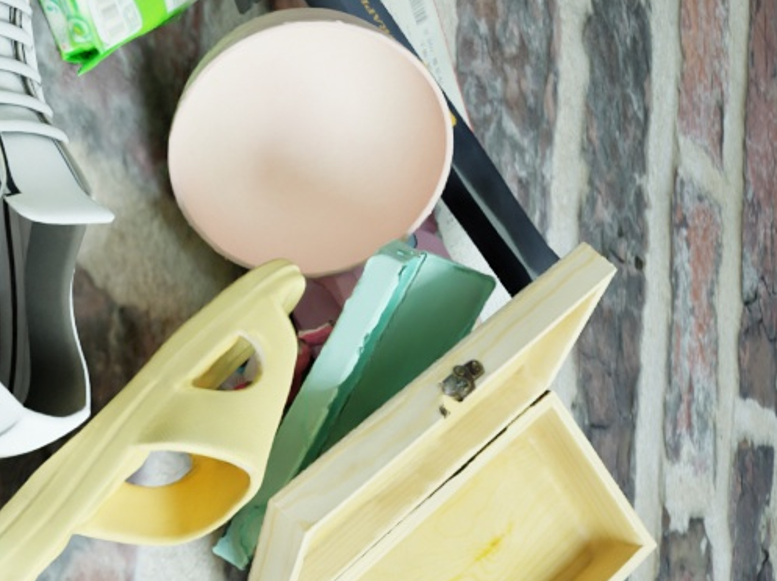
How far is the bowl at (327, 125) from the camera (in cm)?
77.5
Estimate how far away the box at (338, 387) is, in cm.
78.4
